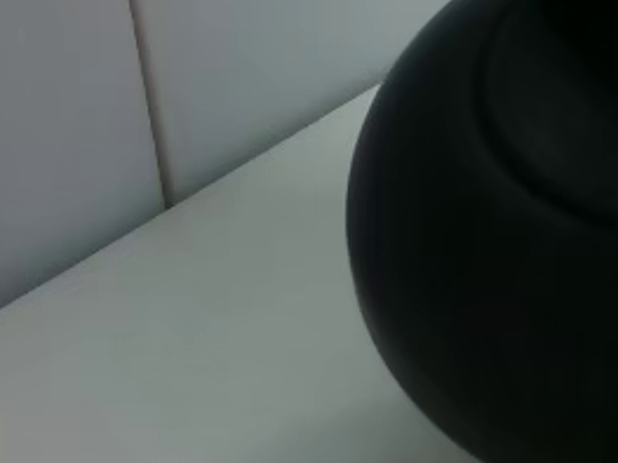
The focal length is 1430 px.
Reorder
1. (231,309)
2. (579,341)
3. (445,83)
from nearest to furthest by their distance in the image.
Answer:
(579,341) < (445,83) < (231,309)

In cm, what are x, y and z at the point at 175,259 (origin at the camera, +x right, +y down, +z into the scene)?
(-4.4, 0.9, 47.3)

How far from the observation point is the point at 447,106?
0.872 ft

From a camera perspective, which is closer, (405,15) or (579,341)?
(579,341)

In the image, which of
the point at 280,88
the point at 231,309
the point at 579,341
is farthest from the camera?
the point at 280,88

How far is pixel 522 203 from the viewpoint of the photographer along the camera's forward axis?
0.251 metres

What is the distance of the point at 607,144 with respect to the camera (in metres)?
0.249

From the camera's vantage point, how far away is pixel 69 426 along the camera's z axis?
1.275 ft

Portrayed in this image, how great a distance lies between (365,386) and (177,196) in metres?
0.158

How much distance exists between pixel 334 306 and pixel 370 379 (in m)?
0.045

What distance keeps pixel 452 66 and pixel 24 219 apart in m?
0.232

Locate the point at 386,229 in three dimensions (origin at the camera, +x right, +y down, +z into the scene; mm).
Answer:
(15, 0, 270)

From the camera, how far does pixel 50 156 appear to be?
47.1 cm

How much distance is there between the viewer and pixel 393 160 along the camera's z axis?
0.892ft

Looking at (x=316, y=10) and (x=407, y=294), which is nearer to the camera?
(x=407, y=294)

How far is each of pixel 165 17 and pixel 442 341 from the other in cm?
26.6

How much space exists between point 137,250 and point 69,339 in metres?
0.059

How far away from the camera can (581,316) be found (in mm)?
243

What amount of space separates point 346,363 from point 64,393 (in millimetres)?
80

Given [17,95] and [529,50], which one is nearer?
[529,50]

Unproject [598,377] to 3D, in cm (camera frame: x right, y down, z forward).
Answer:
(4.9, 2.5, 24.2)

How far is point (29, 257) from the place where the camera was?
47.3 cm

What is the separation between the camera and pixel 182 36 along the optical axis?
1.661 ft
